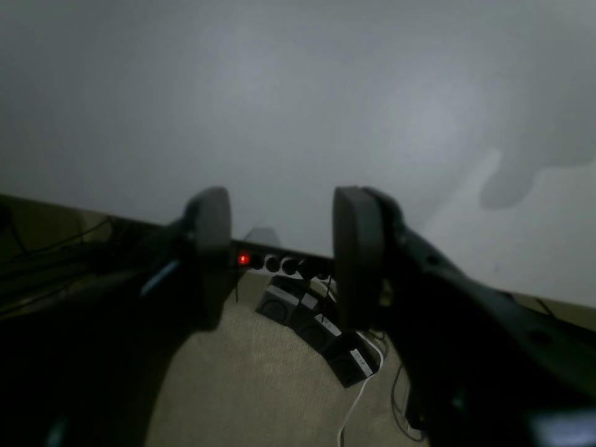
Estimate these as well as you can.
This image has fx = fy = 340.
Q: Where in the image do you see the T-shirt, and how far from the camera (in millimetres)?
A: The camera can't see the T-shirt from here.
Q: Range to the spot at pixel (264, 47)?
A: 170 millimetres
